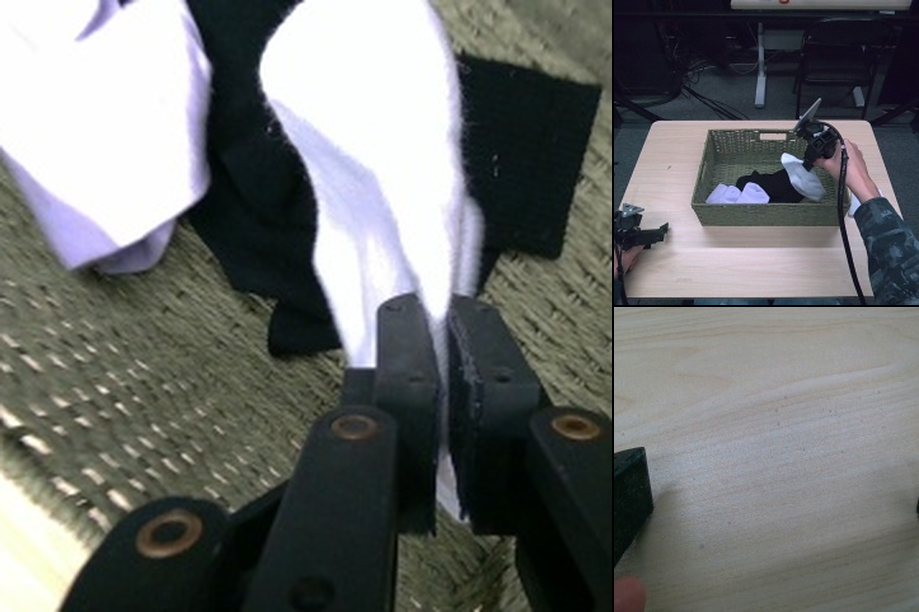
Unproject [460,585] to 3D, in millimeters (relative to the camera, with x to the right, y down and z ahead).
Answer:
(68, 123, 237)

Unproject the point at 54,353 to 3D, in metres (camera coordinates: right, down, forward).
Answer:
(-0.081, 0.016, 0.196)

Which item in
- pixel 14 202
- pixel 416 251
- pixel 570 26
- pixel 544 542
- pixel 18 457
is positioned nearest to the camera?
pixel 544 542

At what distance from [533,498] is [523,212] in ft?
0.553

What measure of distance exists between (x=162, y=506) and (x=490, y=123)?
19.9 centimetres

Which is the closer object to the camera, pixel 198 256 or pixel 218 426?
pixel 218 426

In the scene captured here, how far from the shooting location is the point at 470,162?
0.217 meters

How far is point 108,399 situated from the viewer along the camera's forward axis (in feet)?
0.636

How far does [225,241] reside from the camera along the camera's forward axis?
0.784 ft

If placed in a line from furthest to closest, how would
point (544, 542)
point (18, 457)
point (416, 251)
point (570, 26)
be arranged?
point (570, 26) > point (18, 457) > point (416, 251) > point (544, 542)

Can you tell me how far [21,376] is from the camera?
0.575ft

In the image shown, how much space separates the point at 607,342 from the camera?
8.72 inches

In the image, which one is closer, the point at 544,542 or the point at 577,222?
the point at 544,542

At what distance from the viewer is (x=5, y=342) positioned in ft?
0.600

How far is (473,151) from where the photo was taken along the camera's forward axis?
217 mm

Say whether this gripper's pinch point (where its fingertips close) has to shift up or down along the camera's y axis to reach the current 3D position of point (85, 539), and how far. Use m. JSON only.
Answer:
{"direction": "down", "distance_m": 0.051}

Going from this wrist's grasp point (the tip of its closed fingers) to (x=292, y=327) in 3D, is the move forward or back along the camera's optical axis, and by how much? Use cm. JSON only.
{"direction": "forward", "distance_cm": 12.7}

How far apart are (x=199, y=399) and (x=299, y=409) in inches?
1.72

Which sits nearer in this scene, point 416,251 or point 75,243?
point 416,251

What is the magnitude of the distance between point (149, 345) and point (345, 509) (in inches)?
7.73

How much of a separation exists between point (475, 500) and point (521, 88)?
0.606ft

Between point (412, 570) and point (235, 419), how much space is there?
0.099 metres

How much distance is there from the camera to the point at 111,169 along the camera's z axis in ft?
0.745

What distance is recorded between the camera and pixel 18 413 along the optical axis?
0.531ft

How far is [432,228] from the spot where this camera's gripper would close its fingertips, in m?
0.022

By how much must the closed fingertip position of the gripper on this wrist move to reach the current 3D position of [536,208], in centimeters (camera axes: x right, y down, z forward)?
(6.9, -4.6, 10.4)

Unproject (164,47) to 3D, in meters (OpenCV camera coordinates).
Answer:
(-0.052, -0.098, 0.217)
